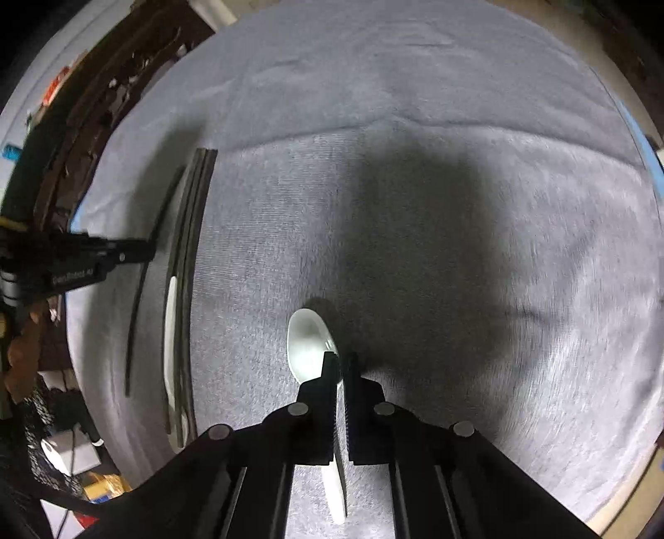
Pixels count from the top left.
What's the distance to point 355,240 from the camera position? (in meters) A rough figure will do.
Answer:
about 0.14 m
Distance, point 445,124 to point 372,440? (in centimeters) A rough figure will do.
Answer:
about 18 cm
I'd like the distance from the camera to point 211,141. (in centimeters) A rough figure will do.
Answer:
about 18 cm
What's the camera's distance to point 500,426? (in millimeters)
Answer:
about 110 mm
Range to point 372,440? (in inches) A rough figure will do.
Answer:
about 3 in
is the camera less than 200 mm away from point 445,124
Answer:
yes
